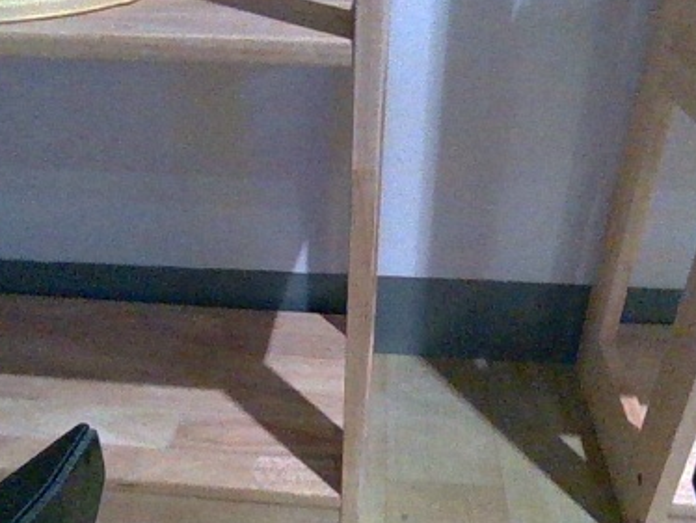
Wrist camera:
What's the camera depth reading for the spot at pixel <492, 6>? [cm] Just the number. 72.0
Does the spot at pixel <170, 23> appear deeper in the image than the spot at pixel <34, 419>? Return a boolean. False
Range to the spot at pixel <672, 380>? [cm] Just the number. 63.5
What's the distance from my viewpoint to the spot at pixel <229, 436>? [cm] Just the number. 72.2
